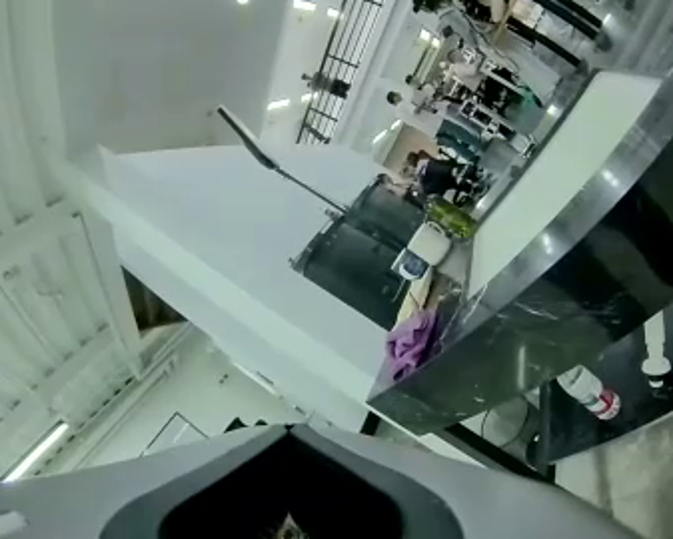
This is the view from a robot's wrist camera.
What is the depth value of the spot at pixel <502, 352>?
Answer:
roughly 397 mm
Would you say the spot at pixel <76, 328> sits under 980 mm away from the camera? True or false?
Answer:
false
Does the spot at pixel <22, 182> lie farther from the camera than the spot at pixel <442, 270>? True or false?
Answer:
true
